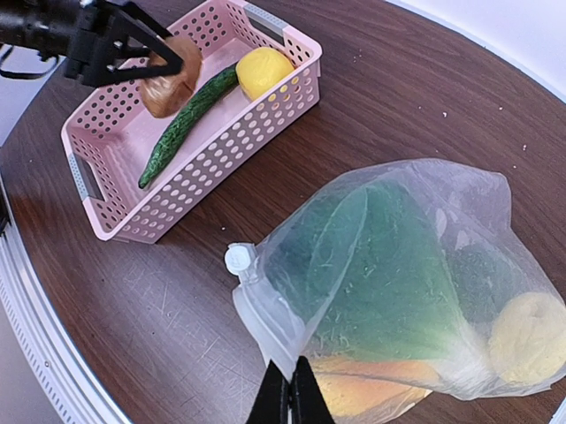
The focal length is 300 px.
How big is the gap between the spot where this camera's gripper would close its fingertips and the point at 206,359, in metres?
0.24

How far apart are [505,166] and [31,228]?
2.351ft

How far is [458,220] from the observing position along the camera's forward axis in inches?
10.21

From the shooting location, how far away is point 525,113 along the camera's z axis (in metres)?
0.29

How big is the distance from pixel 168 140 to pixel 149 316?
0.21m

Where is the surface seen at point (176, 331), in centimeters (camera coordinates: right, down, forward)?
(-12.3, 13.6, 30.0)

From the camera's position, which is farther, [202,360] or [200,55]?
[202,360]

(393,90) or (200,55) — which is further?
(393,90)

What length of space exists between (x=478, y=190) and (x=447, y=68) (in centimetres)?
17.7

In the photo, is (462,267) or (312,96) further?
(312,96)

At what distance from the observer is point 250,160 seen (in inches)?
13.40

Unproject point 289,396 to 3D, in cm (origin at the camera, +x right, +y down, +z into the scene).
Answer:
(0.1, 5.3, 7.4)

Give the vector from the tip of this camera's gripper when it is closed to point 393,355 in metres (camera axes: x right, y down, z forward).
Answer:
(0.082, 0.060, 0.116)

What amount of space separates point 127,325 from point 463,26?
0.63 meters

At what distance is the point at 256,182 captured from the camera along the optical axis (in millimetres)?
332

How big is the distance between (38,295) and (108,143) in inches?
10.75

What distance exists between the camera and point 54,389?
0.30 meters

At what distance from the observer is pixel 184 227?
0.33 metres

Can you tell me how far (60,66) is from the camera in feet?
1.72

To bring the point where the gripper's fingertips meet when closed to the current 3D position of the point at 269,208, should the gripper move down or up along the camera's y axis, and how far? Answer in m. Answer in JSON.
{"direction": "up", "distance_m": 0.057}

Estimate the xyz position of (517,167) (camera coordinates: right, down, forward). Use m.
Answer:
(0.271, -0.050, 0.278)

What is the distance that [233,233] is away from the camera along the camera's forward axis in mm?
320

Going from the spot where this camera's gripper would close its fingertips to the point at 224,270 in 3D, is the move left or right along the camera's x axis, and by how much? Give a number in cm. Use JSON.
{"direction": "left", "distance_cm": 6.9}

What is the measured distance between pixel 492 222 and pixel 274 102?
0.26 metres

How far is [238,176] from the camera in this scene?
33.8 cm
